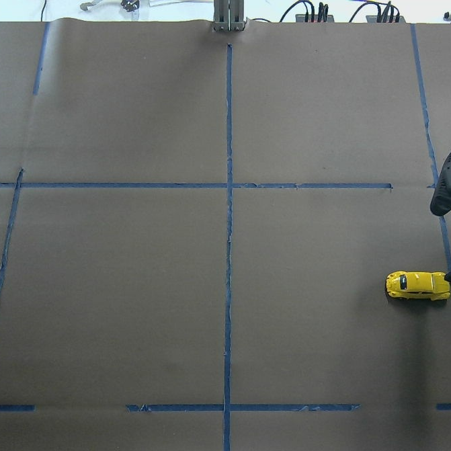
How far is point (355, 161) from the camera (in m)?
0.922
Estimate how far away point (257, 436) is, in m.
0.739
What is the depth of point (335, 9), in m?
1.192
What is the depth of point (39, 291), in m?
0.822
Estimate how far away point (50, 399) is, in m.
0.760
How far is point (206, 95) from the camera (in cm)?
97.5
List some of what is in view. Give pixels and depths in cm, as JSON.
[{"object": "grey aluminium frame post", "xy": [228, 15], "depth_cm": 99.1}]
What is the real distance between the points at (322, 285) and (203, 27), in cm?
62.4
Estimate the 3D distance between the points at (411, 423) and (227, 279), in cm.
37.9
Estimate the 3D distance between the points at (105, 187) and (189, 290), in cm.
26.1
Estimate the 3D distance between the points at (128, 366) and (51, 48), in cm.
69.6
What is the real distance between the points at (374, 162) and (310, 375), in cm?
43.0
